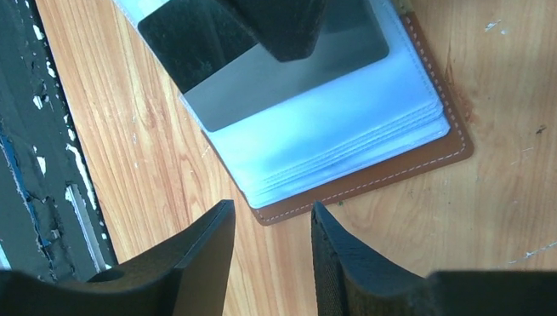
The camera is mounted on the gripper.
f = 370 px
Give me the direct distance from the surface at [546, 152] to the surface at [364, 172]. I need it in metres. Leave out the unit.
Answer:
0.066
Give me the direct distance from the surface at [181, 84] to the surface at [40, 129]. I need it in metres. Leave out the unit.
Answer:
0.132
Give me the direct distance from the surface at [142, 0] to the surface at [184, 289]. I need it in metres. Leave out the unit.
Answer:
0.115
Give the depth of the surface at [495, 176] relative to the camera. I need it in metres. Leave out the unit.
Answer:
0.139
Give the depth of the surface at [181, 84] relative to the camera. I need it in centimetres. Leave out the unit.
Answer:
15.2
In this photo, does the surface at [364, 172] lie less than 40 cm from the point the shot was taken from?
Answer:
yes
